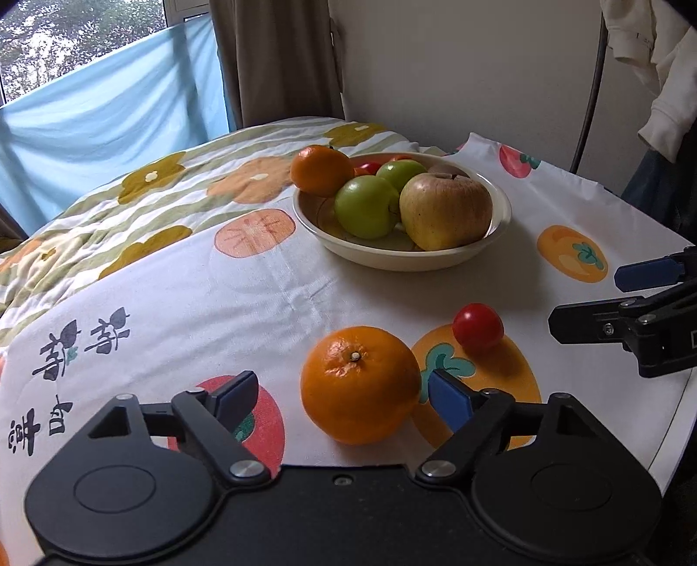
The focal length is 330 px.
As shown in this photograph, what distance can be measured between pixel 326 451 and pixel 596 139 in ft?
2.853

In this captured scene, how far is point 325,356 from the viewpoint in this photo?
5.59 inches

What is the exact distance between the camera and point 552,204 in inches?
12.59

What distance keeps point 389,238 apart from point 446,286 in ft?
0.215

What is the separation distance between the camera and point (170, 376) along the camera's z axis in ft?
0.663

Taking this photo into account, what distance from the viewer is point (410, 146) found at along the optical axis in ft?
2.693

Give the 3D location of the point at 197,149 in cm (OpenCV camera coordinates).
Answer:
(-53.1, -55.6, 100.9)

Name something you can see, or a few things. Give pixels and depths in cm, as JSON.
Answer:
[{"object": "loose orange", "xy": [360, 384], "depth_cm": 13.1}, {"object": "printed cloth", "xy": [183, 305], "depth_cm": 24.9}]

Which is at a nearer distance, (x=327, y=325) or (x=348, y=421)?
(x=348, y=421)

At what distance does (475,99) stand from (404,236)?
2.792 feet

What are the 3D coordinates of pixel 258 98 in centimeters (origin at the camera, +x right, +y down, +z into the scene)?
(-37.5, -91.3, 121.1)

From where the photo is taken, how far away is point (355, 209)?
0.829 ft

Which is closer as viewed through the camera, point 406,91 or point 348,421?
point 348,421

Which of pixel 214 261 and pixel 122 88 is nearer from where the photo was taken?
pixel 214 261

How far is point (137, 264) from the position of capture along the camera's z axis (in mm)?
301

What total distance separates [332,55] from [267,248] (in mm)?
1382

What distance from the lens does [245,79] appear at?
44.06 inches

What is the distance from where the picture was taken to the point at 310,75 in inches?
48.95
